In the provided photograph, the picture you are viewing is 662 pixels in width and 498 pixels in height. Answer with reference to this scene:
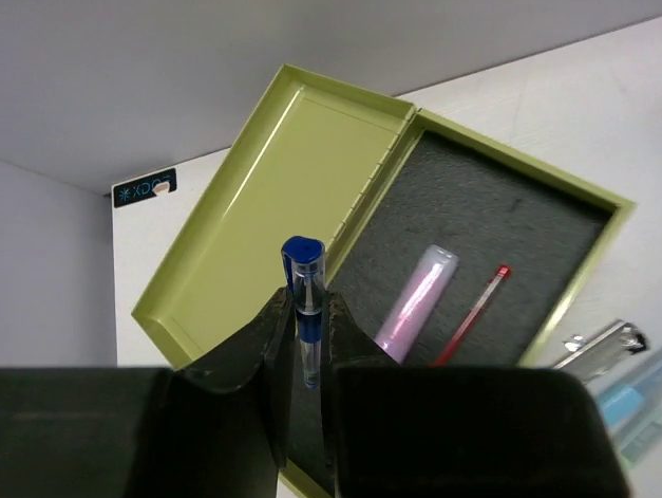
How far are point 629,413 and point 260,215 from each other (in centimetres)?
37.3

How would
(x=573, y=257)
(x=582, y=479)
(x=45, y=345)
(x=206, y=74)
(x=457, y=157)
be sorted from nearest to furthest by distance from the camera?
(x=582, y=479) → (x=573, y=257) → (x=457, y=157) → (x=206, y=74) → (x=45, y=345)

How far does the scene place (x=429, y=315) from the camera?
0.952ft

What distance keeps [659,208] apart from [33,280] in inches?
27.36

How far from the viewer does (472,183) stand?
30.4cm

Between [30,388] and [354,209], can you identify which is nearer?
[30,388]

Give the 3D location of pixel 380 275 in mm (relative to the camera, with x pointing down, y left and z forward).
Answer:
(20, -37, 313)

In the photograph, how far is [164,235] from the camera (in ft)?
1.843

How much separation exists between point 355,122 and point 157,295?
0.247 m

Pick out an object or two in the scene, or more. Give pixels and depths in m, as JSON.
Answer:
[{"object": "red pen", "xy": [471, 313], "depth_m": 0.284}, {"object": "lilac marker", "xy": [416, 302], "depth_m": 0.288}, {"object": "blue pen", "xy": [303, 273], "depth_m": 0.122}]

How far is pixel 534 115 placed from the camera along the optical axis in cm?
44.1

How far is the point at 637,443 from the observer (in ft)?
1.160

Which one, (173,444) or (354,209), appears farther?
(354,209)

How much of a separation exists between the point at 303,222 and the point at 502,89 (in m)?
0.276

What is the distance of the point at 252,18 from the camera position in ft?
1.153

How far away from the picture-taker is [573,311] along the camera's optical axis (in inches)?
15.61

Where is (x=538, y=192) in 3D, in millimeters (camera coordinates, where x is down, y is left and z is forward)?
(-39, -144, 287)

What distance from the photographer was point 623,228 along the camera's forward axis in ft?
1.303
